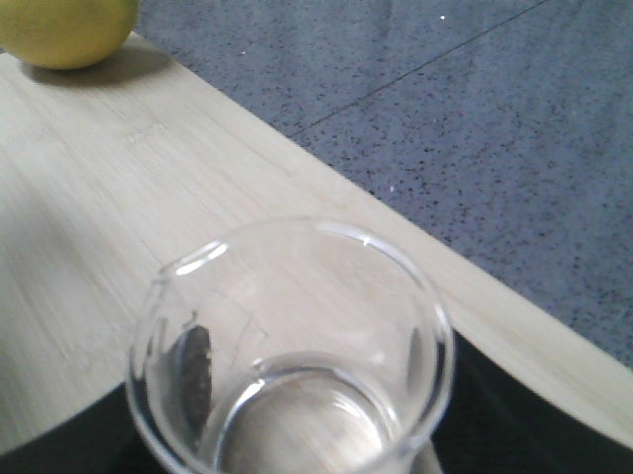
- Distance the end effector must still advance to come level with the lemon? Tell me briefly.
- 14.6 cm from the fingertips.
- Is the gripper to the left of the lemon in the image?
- No.
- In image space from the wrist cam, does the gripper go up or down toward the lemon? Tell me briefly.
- Looks like up.
